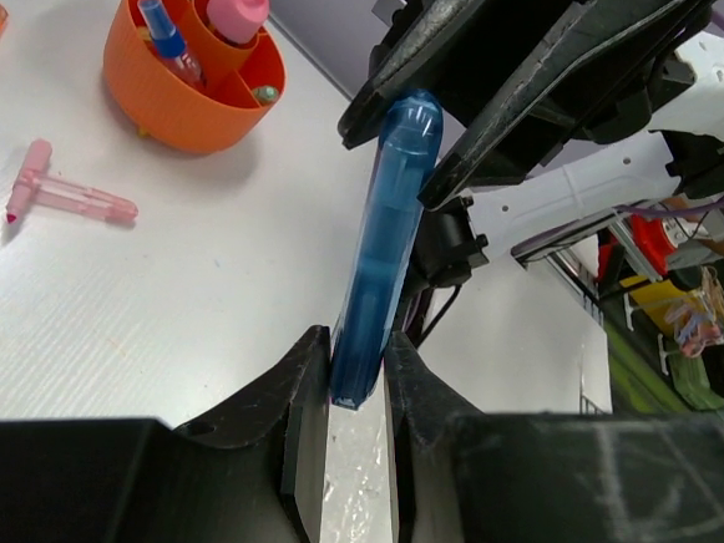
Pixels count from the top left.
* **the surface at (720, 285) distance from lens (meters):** 3.75
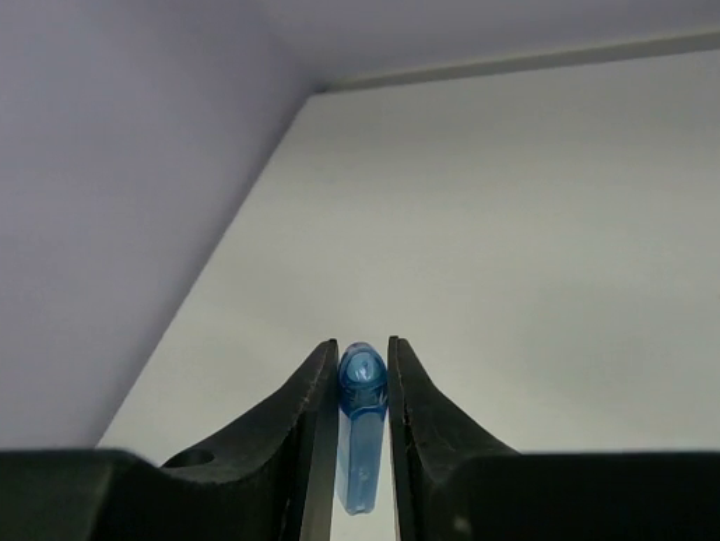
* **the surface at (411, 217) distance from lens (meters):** 0.60
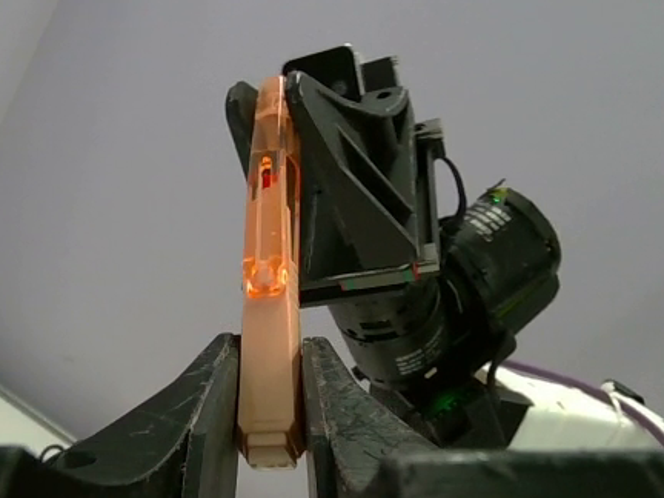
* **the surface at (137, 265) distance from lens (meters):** 0.81
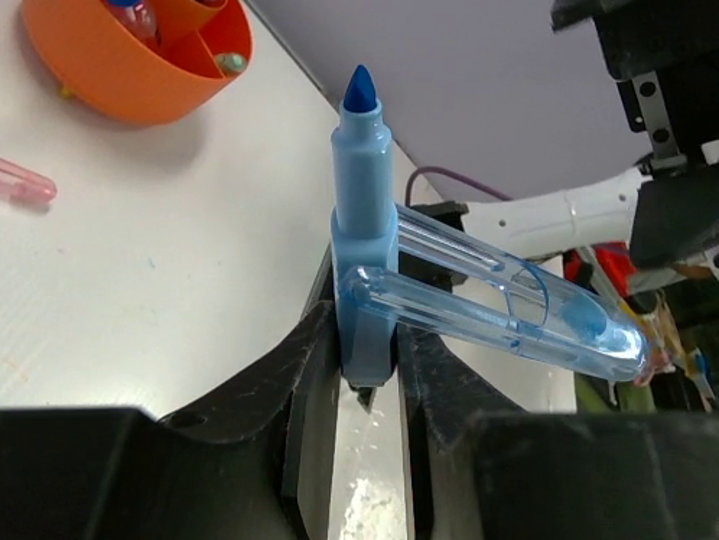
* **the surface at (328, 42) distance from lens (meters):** 0.73
